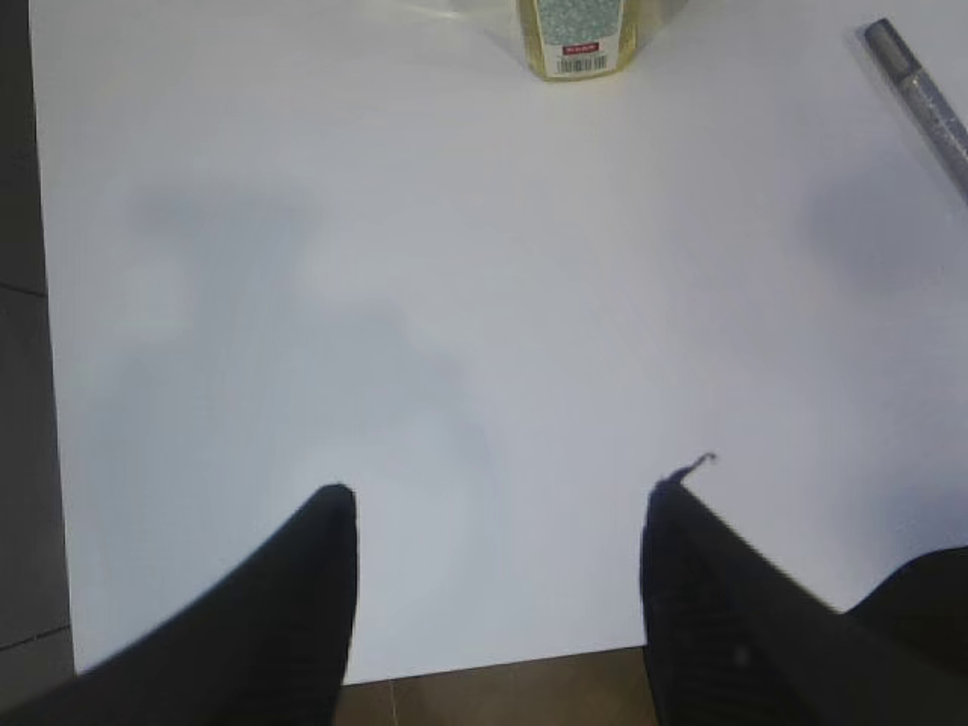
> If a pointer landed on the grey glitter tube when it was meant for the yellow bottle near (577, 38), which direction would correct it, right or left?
Left
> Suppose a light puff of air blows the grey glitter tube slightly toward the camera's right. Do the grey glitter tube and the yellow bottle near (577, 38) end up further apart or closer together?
Further apart
